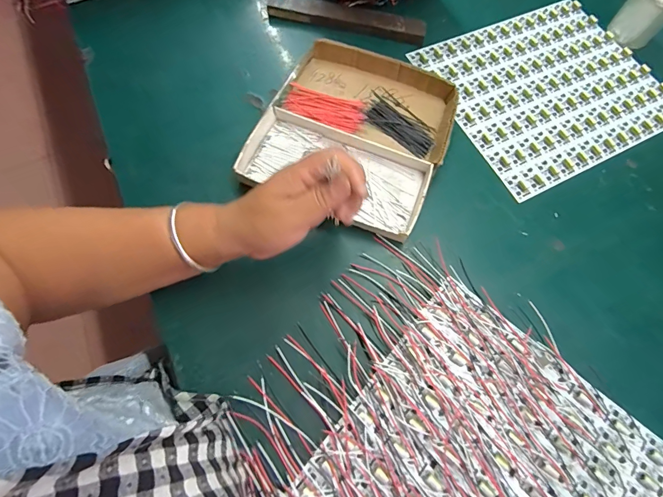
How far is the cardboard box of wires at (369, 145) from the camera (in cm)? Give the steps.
Edge pixels: (271, 101), (440, 166)
True size: about 20.2 cm
Size in the image = sqrt((440 - 271)^2 + (166 - 101)^2) = 181 px
Focal length: about 370 px
Depth = focal length * true size / size in the image = 370 * 20.2 / 181 = 41.3 cm
